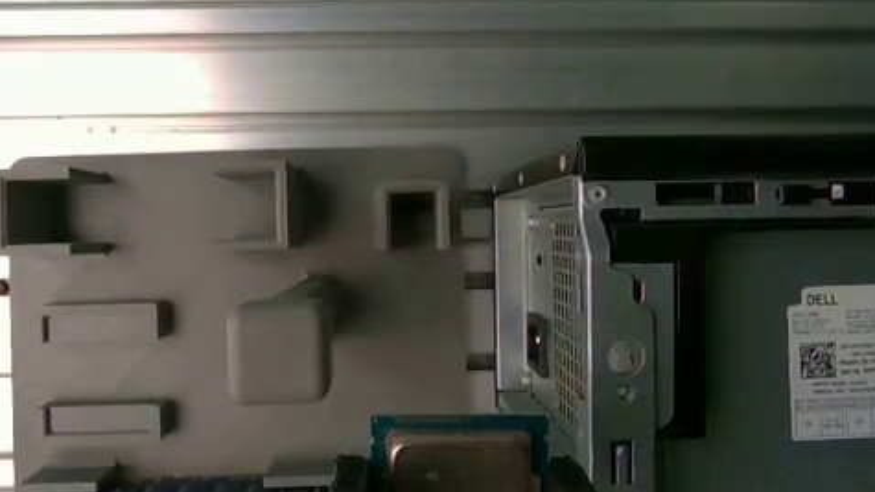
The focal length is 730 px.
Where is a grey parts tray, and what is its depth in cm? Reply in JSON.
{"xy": [179, 301], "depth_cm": 34.9}
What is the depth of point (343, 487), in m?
0.14
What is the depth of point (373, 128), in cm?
36.0
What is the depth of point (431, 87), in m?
0.36
